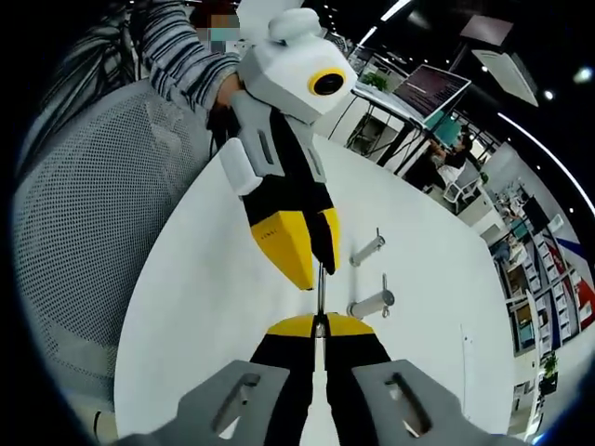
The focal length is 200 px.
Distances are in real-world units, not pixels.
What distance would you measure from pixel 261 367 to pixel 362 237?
0.951 ft

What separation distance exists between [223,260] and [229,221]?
56mm

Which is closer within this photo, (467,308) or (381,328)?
(381,328)

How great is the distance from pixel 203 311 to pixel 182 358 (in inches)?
2.22

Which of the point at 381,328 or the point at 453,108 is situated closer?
the point at 381,328

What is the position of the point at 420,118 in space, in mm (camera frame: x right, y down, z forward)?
(339, -333, 465)

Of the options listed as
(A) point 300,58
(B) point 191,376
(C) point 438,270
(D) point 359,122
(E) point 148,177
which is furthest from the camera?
(D) point 359,122

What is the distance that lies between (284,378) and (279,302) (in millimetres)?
163

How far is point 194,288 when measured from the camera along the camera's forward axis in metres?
0.173

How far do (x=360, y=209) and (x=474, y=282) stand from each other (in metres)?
0.470

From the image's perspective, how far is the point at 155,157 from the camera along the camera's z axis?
186 millimetres

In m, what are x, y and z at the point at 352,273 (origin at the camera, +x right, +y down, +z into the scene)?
(0.061, 0.066, 0.271)

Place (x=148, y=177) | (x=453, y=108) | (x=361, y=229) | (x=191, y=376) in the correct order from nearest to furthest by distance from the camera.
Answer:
(x=191, y=376) < (x=148, y=177) < (x=361, y=229) < (x=453, y=108)

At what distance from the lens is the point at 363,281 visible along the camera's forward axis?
27.0 centimetres

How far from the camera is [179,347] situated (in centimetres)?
13.2

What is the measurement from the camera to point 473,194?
8.477 ft

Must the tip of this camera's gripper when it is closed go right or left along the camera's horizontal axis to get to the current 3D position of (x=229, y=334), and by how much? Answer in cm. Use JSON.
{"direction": "left", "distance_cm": 8.4}

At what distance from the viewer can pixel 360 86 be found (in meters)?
0.487

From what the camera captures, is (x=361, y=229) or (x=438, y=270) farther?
(x=438, y=270)

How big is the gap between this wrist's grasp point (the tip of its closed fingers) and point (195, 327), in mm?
124

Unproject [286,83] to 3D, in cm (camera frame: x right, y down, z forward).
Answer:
(-1.5, -9.3, 10.1)

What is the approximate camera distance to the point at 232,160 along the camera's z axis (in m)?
0.102

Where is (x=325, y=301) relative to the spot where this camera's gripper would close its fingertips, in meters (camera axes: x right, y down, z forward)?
(0.016, 0.029, 0.103)

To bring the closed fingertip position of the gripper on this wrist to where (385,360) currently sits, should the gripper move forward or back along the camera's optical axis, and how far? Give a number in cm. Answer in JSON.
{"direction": "back", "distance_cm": 6.7}

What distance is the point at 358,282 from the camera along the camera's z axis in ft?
0.871

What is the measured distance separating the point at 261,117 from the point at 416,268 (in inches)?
14.40

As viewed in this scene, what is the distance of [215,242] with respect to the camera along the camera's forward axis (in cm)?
21.4
